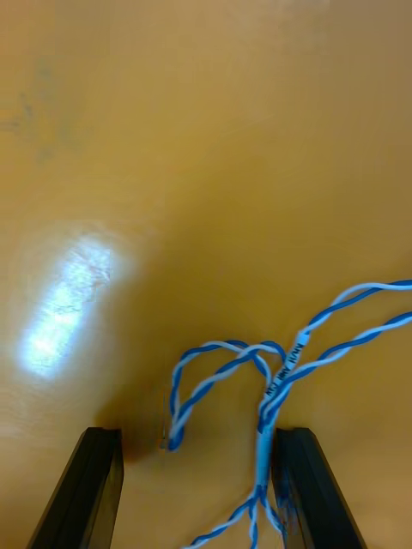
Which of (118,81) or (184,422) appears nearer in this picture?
(118,81)

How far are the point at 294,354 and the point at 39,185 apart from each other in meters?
0.076

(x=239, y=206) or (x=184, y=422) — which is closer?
(x=239, y=206)

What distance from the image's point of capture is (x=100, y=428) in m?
0.098

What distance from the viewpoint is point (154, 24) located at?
67 millimetres

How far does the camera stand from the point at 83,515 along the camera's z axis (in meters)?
0.072

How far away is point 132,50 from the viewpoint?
6.9cm

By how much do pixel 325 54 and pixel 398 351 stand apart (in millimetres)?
71

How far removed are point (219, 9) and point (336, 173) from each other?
0.132 ft

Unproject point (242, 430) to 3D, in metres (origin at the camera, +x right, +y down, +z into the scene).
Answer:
(0.013, 0.045, 0.098)

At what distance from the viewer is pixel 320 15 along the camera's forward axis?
0.064m

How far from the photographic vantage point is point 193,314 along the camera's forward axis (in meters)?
0.087

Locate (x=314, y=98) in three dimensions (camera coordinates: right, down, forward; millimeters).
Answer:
(24, -36, 69)

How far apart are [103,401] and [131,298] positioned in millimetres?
35

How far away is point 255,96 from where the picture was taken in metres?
0.070

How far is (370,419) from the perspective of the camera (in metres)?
0.094

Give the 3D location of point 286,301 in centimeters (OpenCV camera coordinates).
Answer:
(2.2, 0.7, 8.4)

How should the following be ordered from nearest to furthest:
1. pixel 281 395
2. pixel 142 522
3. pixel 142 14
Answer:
pixel 142 14 < pixel 281 395 < pixel 142 522

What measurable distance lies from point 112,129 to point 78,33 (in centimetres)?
1.9

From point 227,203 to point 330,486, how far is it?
70 mm

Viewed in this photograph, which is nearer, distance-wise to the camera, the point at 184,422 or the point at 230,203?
the point at 230,203

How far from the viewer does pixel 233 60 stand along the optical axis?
0.222 ft

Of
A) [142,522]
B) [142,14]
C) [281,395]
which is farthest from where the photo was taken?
[142,522]
